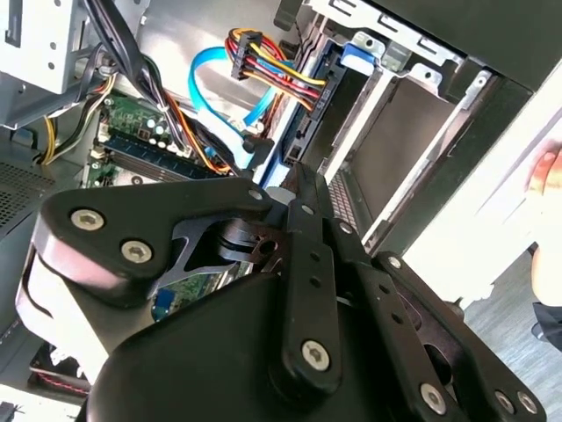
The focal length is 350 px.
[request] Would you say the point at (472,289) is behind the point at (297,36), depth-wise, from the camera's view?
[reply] yes
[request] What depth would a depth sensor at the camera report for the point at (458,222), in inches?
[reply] 16.4 inches
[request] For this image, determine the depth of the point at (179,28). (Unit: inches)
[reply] 12.2 inches
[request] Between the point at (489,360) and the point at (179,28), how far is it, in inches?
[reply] 13.1 inches
